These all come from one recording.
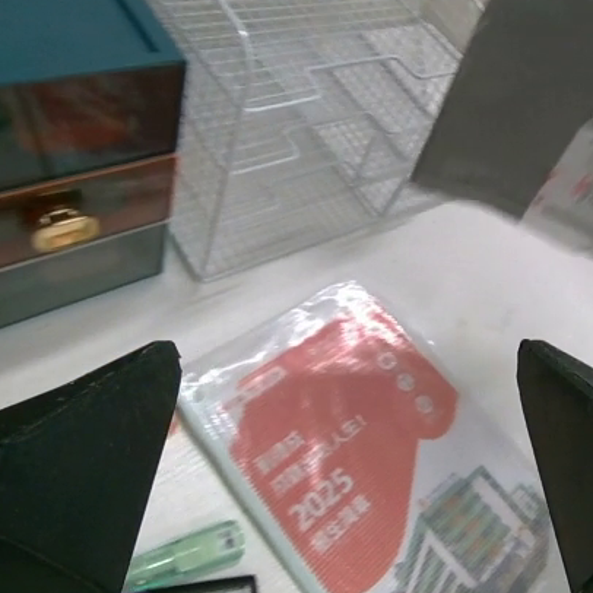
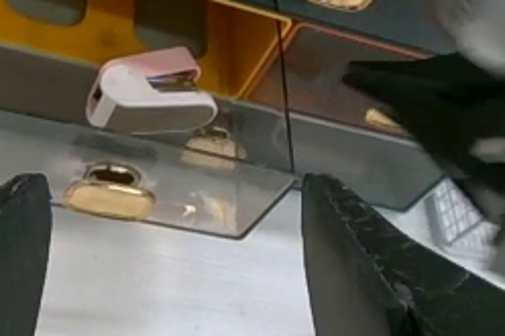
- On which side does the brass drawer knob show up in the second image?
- Left
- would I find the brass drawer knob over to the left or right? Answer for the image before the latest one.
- Left
